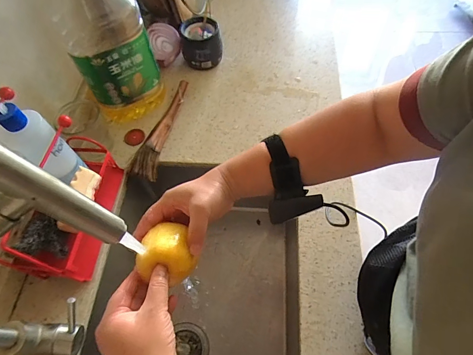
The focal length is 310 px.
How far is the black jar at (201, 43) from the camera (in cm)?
79.4
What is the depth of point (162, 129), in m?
0.684
